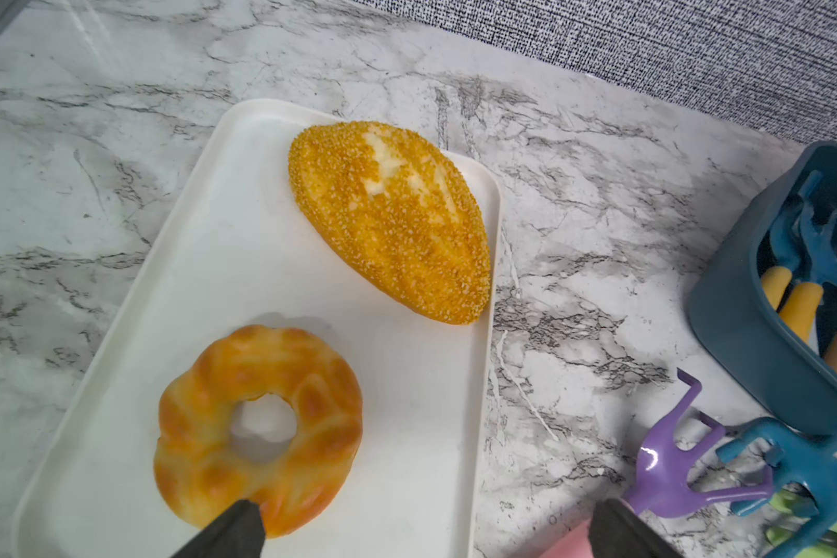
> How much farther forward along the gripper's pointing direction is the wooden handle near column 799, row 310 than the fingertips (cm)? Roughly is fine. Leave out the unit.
19
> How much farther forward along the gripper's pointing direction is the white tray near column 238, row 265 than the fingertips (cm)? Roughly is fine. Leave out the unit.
16
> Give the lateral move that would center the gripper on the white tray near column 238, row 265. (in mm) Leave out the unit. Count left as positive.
120
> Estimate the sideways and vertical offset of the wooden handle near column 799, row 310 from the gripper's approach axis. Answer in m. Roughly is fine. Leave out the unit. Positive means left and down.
(-0.30, 0.03)
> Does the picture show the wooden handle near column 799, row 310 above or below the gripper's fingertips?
above
